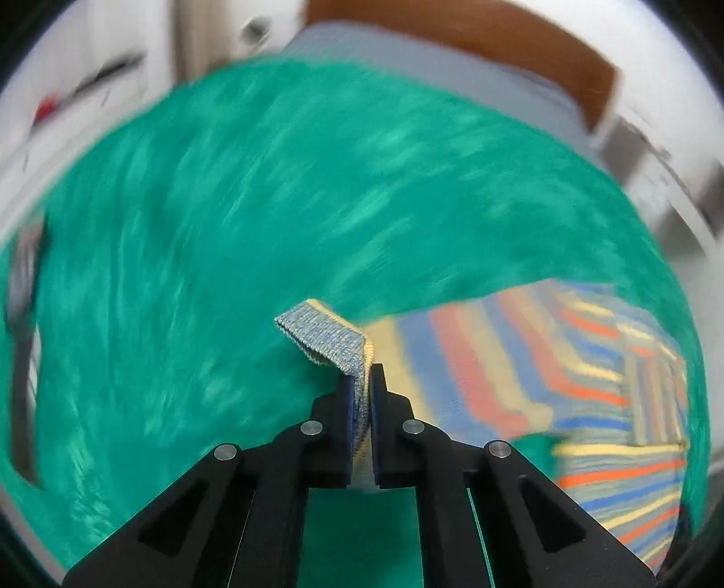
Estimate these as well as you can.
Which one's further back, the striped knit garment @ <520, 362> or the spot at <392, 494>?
The striped knit garment @ <520, 362>.
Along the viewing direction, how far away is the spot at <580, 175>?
45.4cm.
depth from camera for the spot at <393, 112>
40.5cm.
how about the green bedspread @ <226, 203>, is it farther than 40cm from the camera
No.
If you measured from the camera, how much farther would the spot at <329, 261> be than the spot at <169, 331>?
4.6cm.
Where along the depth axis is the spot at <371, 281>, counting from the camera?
20.7cm.
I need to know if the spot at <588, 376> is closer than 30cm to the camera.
Yes.
